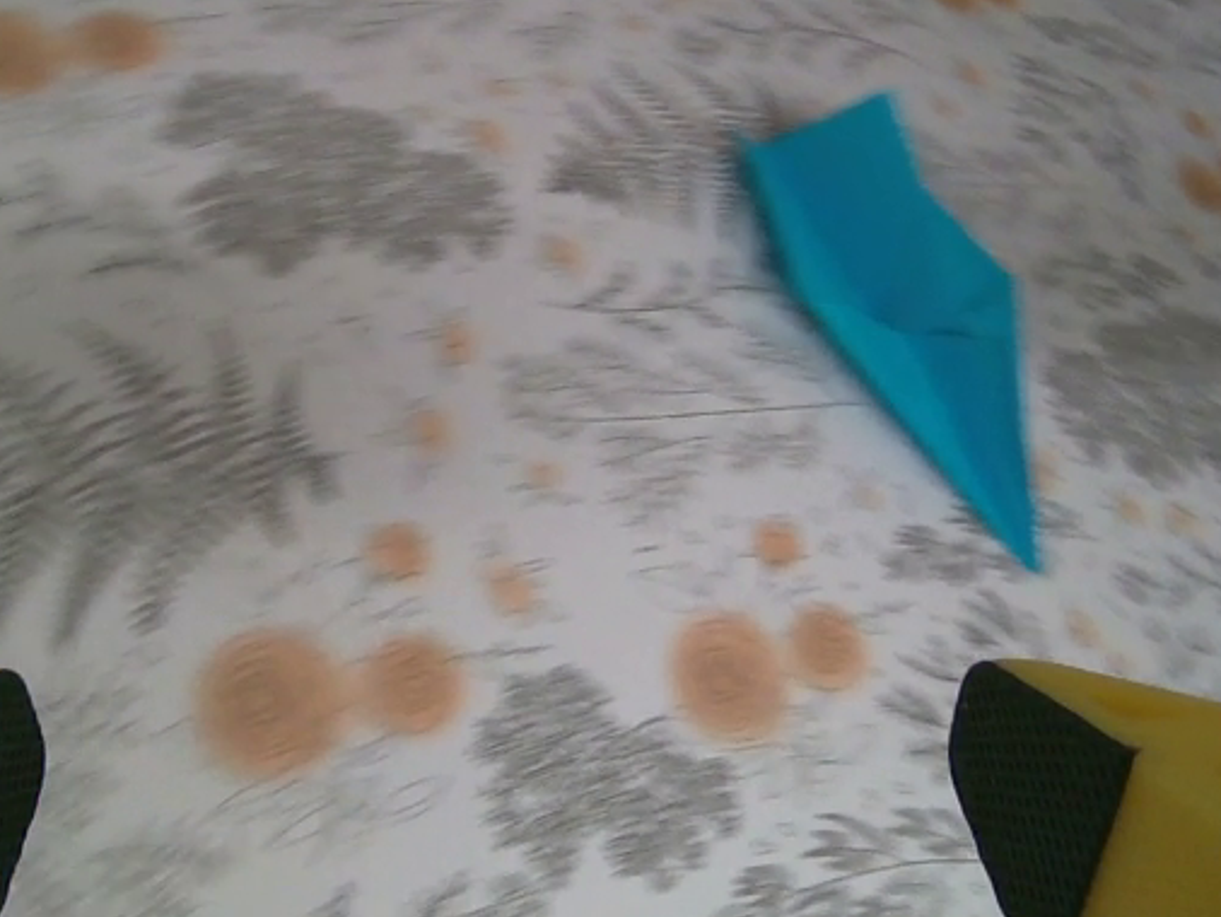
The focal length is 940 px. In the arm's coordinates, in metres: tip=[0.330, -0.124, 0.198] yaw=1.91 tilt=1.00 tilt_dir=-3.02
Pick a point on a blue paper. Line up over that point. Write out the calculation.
Blue paper: at (913, 302)
Spot straight below the gripper: (269, 826)
Error right in the image: about 0.241 m
Error up in the image: about 0.196 m
Image right, in the arm's axes = (cos(yaw), sin(yaw)) = (cos(1.91), sin(1.91)) = (-0.333, 0.943)
Image up, in the arm's axes = (-sin(yaw), cos(yaw)) = (-0.943, -0.333)
Move = error right * image right + error up * image up = 0.241 * (-0.333, 0.943) + 0.196 * (-0.943, -0.333) = (-0.265, 0.162) m
Target = tip + move = (0.330, -0.124) + (-0.265, 0.162) = (0.065, 0.038) m
Distance to move = sqrt((-0.265)^2 + 0.162^2) = 0.311 m
Lined up before the move (within 0.02 m)? 0.311 >= 0.02, so no
